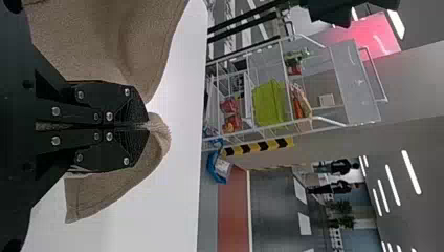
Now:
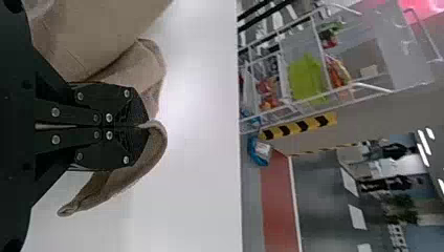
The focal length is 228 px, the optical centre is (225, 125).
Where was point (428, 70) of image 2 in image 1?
[376, 109]
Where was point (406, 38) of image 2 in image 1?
[360, 77]
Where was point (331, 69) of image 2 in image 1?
[294, 98]
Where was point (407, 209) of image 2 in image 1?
[346, 214]
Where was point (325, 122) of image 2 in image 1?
[284, 144]
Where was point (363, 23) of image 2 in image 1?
[325, 54]
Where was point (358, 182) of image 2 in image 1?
[308, 190]
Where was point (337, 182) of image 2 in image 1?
[290, 191]
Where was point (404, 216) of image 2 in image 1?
[343, 221]
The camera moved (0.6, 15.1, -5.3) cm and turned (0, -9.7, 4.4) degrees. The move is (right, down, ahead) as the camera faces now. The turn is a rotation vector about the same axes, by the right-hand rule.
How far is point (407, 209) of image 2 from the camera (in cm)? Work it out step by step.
Match in image 1: (346, 214)
Lens distortion: small
Without the rotation = (346, 214) rotated by (0, 9.7, -4.4) degrees = (409, 212)
Shift in y = 212 - 209 = 3 px, too small to triangulate
Depth: about 1129.8 cm
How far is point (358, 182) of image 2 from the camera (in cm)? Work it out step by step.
Match in image 1: (308, 190)
Lens distortion: small
Without the rotation = (308, 190) rotated by (0, 9.7, -4.4) degrees = (360, 187)
Shift in y = 187 - 182 = 5 px, too small to triangulate
Depth: about 773.6 cm
